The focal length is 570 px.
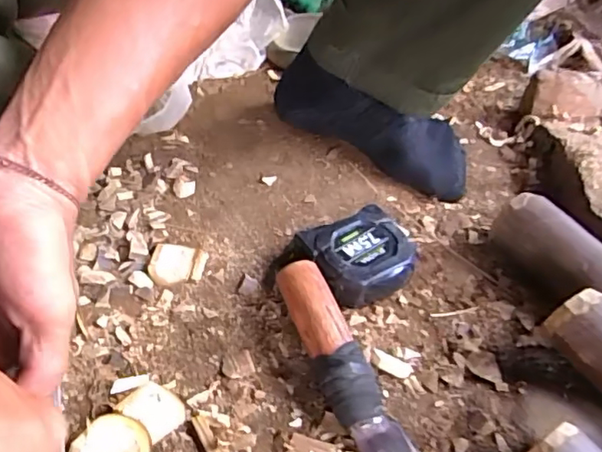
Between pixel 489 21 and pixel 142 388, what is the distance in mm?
399

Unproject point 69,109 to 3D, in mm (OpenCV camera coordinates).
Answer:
(-110, -54, 265)

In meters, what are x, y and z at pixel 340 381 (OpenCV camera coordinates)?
(0.027, 0.111, 0.403)

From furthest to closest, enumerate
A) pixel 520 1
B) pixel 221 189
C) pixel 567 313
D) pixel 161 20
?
pixel 221 189 > pixel 520 1 > pixel 567 313 > pixel 161 20

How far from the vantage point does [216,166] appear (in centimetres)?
58.8

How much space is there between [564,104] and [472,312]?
0.30 metres

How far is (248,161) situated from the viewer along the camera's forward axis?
0.60 metres

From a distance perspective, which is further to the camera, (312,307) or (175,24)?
(312,307)

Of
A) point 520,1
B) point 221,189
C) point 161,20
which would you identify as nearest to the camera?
point 161,20

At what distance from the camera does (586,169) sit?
586mm

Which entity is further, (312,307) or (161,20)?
(312,307)

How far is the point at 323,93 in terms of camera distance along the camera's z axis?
63.5 centimetres

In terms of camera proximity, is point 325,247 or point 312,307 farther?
point 325,247

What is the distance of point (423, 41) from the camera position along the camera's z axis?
519 millimetres

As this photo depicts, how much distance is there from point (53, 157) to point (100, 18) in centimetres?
7.0

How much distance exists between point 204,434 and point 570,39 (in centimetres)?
70.9

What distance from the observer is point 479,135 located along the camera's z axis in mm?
680

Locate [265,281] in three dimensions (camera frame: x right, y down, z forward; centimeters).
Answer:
(-3.3, 5.0, 49.5)

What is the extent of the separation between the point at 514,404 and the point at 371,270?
0.14 meters

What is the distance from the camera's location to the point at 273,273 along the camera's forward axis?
502 mm

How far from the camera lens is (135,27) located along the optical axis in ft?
0.91

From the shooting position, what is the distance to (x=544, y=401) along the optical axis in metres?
0.43

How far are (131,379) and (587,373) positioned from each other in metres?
0.34
